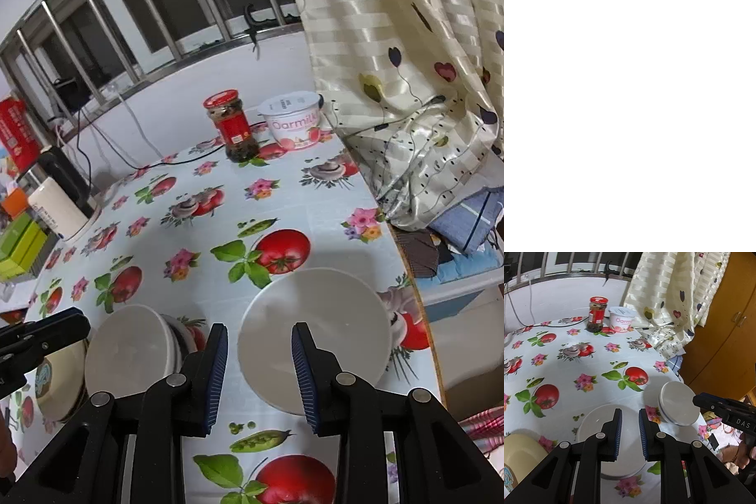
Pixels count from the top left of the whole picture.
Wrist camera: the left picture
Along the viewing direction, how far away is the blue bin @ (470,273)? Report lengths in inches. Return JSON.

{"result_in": 19}

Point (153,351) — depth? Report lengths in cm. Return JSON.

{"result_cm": 19}

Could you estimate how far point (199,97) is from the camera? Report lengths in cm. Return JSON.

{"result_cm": 60}

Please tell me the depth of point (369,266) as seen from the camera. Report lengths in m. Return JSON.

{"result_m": 0.25}

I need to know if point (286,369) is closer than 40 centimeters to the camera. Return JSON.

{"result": true}

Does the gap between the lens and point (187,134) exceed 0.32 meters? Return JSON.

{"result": true}

